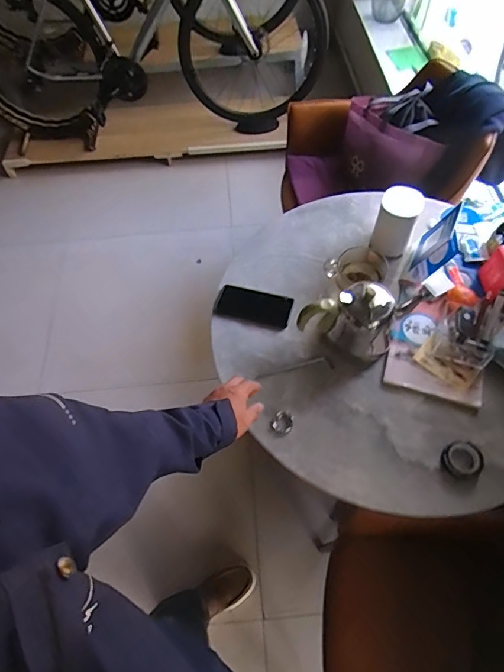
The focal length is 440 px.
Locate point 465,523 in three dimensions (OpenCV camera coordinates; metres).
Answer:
(0.469, 0.412, 0.963)

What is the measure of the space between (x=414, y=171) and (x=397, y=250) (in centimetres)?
40.4

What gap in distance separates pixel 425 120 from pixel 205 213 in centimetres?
111.7

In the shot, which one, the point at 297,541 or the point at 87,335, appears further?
the point at 87,335

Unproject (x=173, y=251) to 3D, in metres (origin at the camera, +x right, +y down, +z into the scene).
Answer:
(-0.369, -0.394, 2.053)

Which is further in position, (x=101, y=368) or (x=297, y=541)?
(x=101, y=368)

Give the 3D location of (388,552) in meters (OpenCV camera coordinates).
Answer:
(0.314, 0.498, 1.009)

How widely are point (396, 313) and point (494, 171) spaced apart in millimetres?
751

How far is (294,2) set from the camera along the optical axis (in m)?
1.86

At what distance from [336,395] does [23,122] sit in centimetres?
221.6

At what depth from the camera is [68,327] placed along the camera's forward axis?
2117mm

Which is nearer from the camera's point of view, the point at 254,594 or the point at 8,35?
the point at 254,594

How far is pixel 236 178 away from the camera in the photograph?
2138 millimetres

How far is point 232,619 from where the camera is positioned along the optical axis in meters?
1.29

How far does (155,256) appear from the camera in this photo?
2.06 metres

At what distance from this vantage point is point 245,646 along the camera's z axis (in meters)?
1.25

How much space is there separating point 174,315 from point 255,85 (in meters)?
1.14

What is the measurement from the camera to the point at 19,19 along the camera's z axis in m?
1.99

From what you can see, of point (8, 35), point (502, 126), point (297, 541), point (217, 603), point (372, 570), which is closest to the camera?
point (372, 570)

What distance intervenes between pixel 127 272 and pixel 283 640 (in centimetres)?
157.6

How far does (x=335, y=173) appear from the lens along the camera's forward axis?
1.45 m

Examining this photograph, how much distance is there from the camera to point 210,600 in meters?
1.23

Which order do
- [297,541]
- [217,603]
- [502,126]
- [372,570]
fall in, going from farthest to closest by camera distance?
[297,541] → [217,603] → [502,126] → [372,570]
